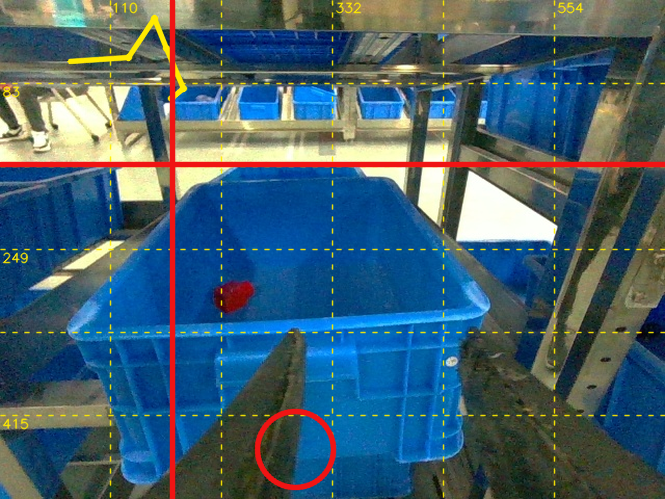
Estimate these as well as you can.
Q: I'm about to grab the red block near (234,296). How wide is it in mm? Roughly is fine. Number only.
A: 57
